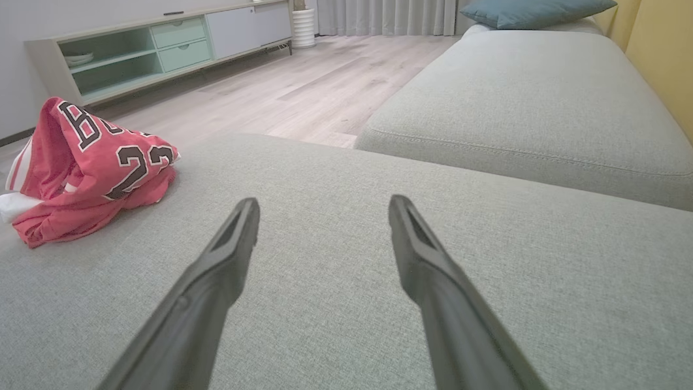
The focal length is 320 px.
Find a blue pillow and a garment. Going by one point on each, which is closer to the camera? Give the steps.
Blue pillow: pixel (538, 4), depth: about 132.6 cm
Garment: pixel (87, 172), depth: about 32.1 cm
Depths: 32.1 < 132.6
Answer: garment
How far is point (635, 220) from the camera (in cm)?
29.7
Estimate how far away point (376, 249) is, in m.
0.288
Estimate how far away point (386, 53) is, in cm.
285.3
